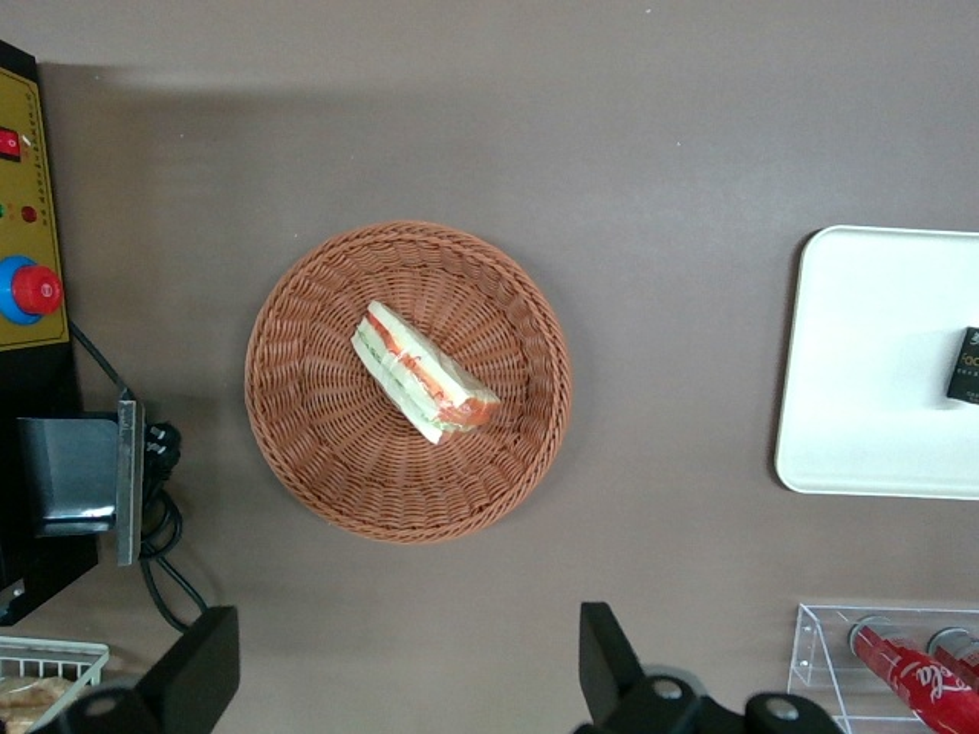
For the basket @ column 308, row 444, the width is 28.9 cm.
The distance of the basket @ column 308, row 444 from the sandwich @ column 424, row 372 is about 16.4 cm.
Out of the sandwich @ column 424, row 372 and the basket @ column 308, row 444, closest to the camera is the sandwich.
